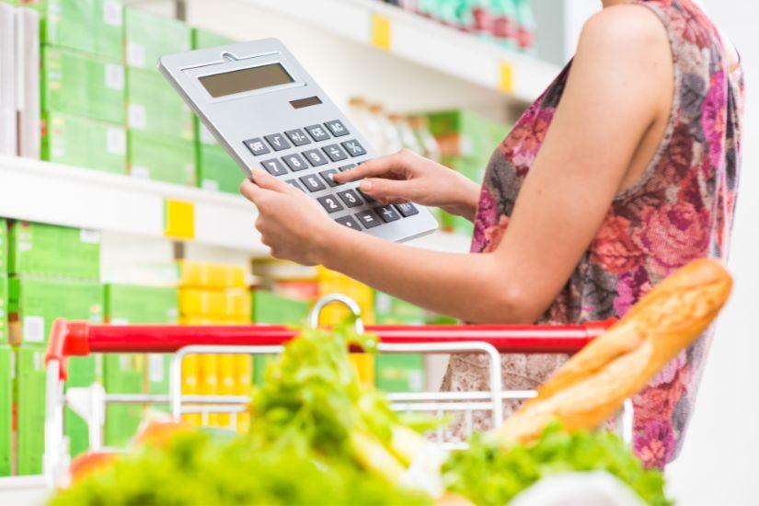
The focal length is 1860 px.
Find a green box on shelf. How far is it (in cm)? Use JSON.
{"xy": [29, 408], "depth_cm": 288.7}
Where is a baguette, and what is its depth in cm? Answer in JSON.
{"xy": [626, 354], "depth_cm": 173.6}
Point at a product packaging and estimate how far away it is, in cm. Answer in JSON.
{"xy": [53, 251], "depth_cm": 297.3}
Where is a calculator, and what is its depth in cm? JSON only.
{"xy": [288, 130], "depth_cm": 216.0}
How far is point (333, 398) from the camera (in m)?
1.536
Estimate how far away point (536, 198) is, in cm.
193.7
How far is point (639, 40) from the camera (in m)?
1.936
